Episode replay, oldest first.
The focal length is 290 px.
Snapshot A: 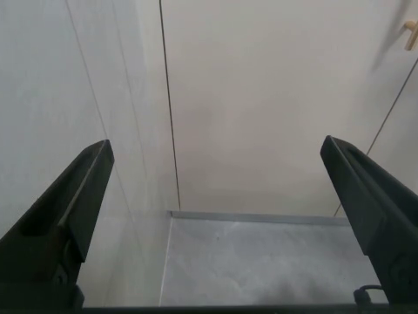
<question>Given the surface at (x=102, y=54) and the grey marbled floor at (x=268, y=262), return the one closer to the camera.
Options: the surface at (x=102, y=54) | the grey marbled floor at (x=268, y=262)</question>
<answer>the surface at (x=102, y=54)</answer>
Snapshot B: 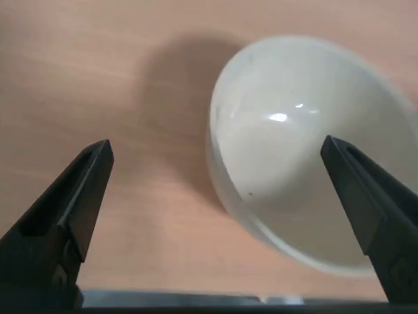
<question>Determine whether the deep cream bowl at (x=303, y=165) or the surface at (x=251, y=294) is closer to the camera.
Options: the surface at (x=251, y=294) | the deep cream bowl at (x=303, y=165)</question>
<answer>the surface at (x=251, y=294)</answer>
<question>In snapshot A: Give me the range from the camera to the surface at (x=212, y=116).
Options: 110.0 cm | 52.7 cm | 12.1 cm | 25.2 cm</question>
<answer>52.7 cm</answer>
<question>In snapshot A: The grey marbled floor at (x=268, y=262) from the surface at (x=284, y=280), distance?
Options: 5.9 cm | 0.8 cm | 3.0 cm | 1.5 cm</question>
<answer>5.9 cm</answer>
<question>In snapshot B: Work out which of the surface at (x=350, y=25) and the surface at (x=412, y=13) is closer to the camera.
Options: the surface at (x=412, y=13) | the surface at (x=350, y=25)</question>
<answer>the surface at (x=350, y=25)</answer>
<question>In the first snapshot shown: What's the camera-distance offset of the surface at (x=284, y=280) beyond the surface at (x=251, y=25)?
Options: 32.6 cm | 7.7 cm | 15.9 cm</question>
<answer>32.6 cm</answer>
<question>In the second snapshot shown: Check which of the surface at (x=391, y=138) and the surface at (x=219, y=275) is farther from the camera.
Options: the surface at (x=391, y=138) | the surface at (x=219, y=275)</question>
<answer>the surface at (x=391, y=138)</answer>
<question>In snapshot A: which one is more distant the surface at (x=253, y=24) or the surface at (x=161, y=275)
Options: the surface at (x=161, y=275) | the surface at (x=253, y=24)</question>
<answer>the surface at (x=161, y=275)</answer>
